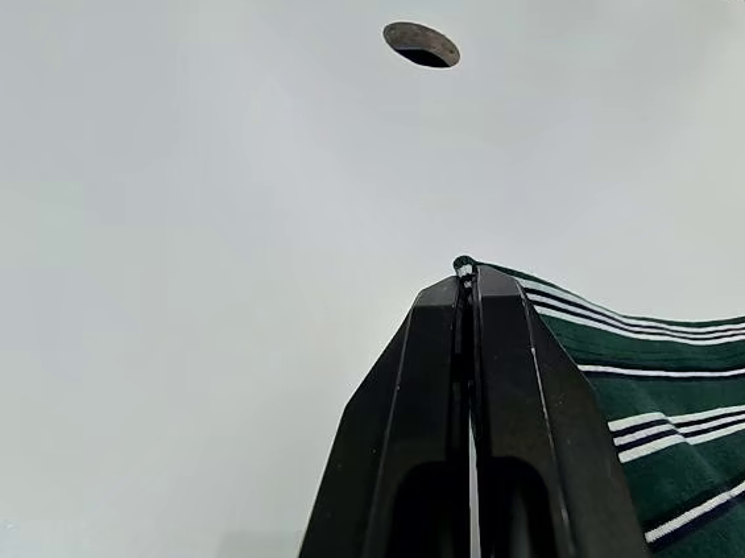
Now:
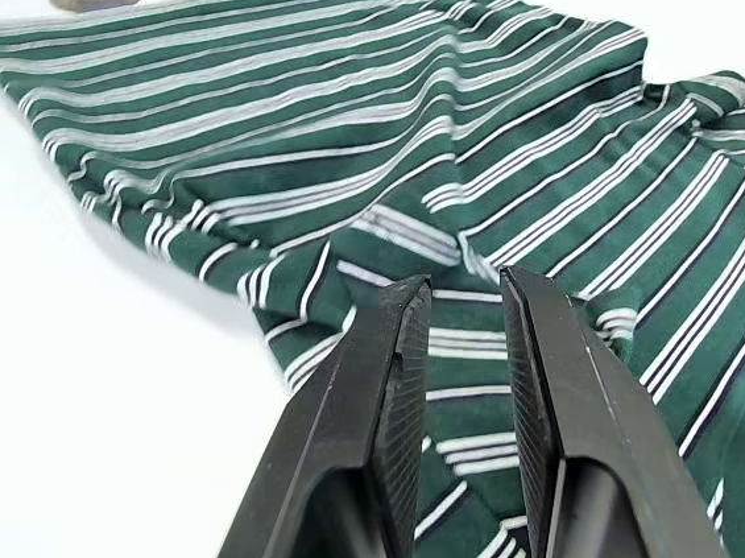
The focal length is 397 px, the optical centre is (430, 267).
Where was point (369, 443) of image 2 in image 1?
on the gripper
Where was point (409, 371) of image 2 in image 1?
on the gripper
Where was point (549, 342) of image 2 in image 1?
on the gripper
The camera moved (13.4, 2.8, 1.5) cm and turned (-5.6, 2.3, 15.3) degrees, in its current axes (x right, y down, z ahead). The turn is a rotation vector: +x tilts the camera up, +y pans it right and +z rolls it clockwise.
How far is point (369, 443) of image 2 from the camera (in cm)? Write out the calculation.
Same point in image 1: it moves with the camera, so can't triangulate
Depth by eye: about 5.5 cm
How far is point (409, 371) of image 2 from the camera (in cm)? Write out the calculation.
Same point in image 1: it moves with the camera, so can't triangulate
Depth by eye: about 7.1 cm
